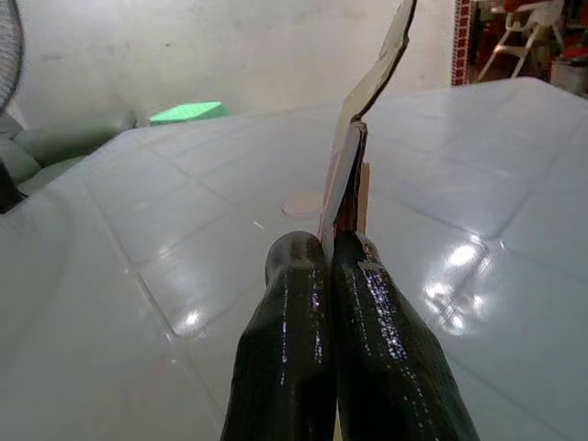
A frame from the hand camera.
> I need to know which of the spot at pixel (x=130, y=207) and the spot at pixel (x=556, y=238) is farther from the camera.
the spot at pixel (x=130, y=207)
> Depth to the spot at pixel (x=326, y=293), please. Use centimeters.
I'd estimate 7.3 cm.
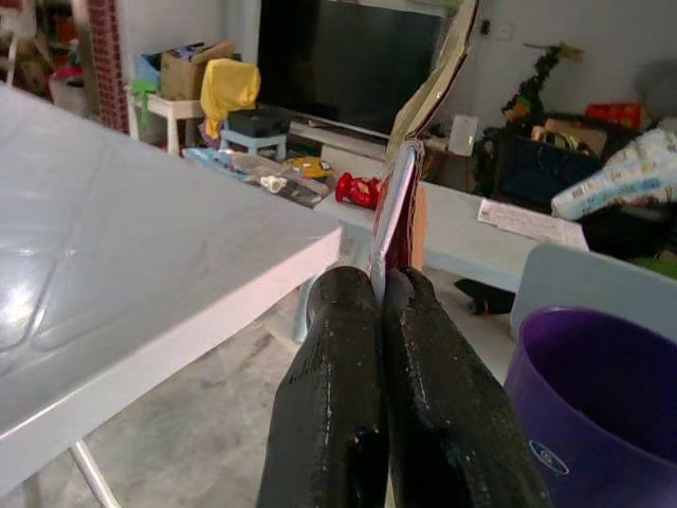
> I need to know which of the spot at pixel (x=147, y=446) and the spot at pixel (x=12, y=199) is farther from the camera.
the spot at pixel (x=147, y=446)
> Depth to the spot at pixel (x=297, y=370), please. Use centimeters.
I'd estimate 6.7 cm.
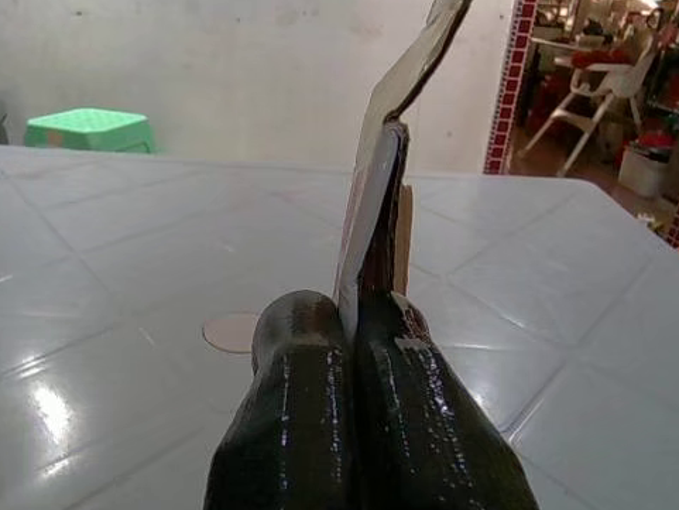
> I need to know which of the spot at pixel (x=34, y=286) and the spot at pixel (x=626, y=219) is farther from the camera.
the spot at pixel (x=626, y=219)
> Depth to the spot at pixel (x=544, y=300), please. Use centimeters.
I'd estimate 44.0 cm.
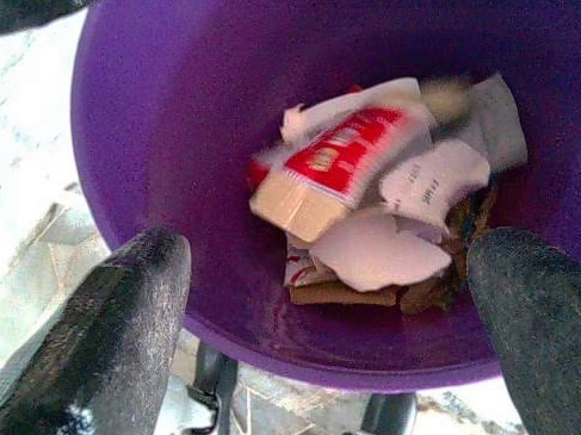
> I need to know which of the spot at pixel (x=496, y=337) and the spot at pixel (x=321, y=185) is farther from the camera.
the spot at pixel (x=321, y=185)
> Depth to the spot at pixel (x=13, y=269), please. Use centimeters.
I'd estimate 99.4 cm.
